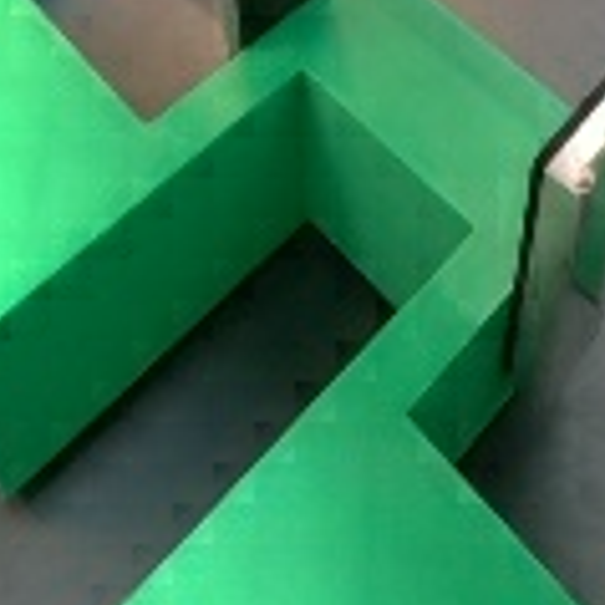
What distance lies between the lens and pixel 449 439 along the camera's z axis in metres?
0.138

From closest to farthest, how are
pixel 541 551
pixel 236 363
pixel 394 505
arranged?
pixel 394 505, pixel 541 551, pixel 236 363

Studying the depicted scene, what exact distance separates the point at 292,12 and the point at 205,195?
38mm

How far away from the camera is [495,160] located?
0.477ft

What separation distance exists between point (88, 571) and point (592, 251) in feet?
0.306

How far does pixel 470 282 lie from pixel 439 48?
0.151ft

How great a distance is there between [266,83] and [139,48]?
0.189 feet

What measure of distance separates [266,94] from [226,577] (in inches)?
3.00

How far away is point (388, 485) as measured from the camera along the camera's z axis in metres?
0.115

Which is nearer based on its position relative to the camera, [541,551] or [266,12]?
[541,551]

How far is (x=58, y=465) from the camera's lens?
0.492 ft

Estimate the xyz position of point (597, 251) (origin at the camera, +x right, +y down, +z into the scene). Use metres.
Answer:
(0.044, -0.006, 0.116)

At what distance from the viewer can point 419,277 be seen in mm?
159

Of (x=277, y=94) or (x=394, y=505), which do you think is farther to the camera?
(x=277, y=94)

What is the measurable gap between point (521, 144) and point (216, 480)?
0.073 meters

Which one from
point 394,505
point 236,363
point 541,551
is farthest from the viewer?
point 236,363

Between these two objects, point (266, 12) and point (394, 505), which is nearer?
point (394, 505)

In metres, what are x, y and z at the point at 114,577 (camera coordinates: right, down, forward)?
(-0.033, 0.036, 0.139)

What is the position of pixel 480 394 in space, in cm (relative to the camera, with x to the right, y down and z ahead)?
(3.2, 1.2, 14.0)

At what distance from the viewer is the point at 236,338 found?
161 millimetres

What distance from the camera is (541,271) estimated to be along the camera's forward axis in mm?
122

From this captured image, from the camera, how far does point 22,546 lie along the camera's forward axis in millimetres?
142

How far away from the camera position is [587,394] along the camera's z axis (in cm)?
14.9
